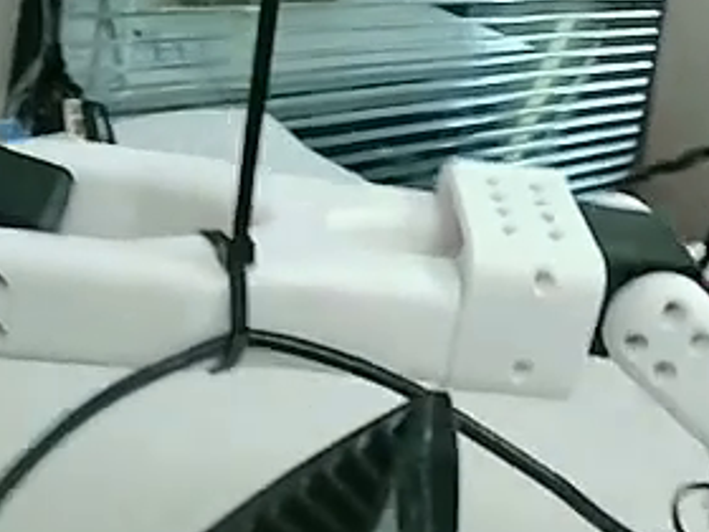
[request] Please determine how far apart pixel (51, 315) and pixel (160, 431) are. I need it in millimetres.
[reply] roughly 284 mm
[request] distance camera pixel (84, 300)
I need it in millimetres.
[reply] Roughly 298 mm.
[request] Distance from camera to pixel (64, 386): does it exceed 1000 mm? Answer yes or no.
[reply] No
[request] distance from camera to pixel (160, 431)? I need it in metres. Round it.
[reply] Roughly 0.57 m from the viewpoint.
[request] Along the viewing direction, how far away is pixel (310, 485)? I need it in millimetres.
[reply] It's 114 mm away.
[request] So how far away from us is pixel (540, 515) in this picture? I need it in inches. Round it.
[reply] Pixel (540, 515) sits about 21 in away.
